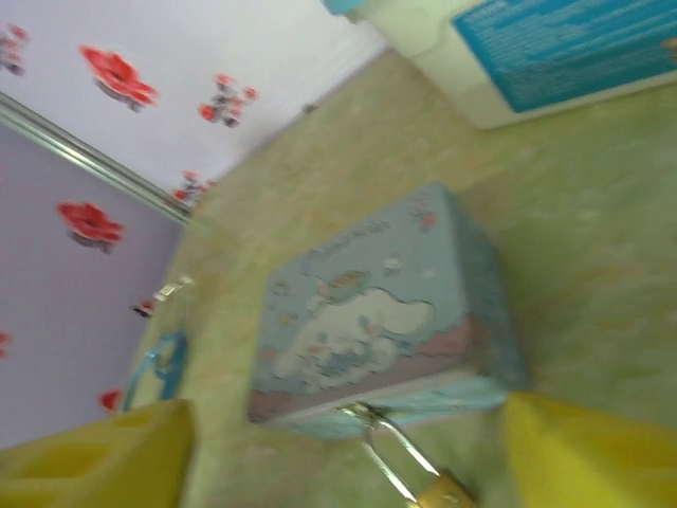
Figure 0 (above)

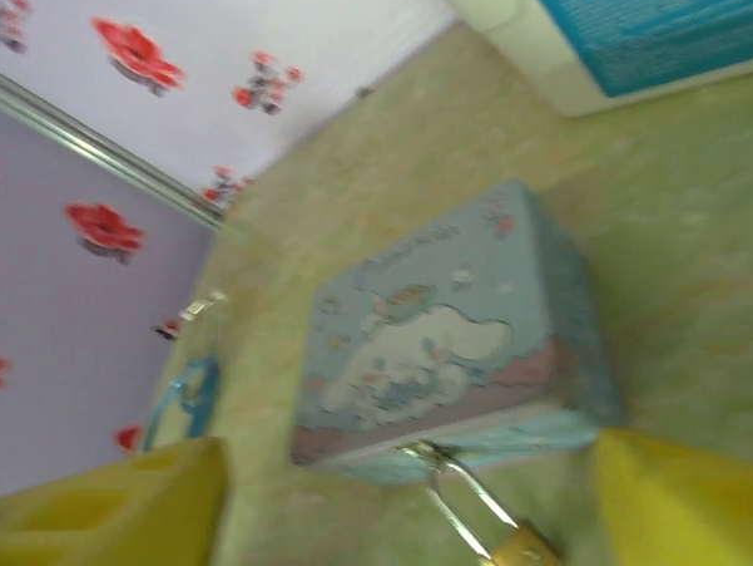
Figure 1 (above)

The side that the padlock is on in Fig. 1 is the right.
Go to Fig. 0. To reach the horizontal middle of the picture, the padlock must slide left.
